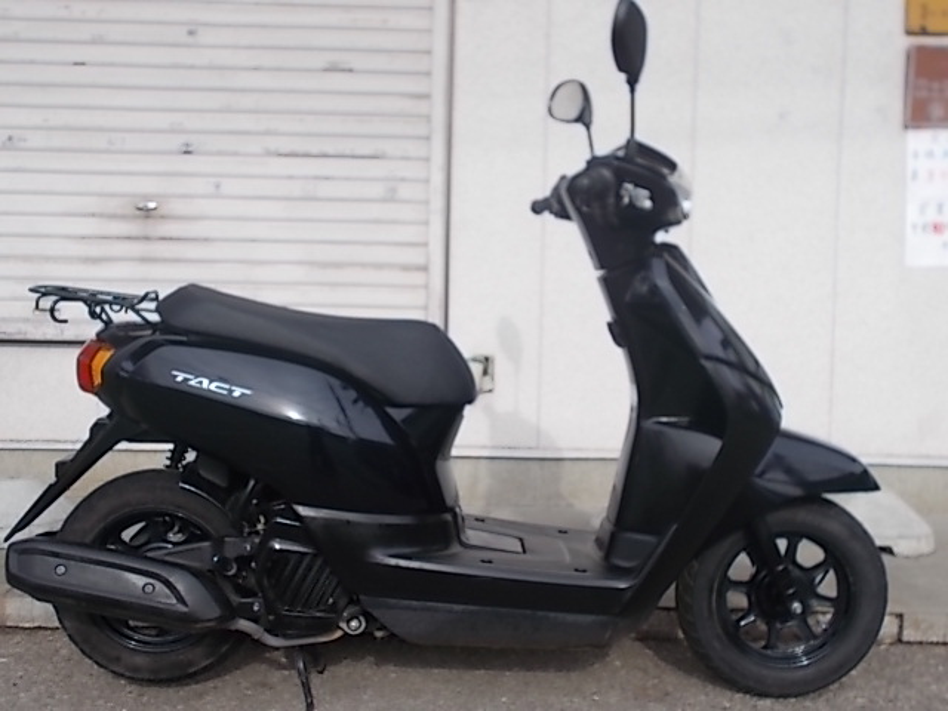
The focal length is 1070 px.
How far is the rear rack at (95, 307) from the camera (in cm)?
195.7
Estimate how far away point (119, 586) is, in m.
1.823
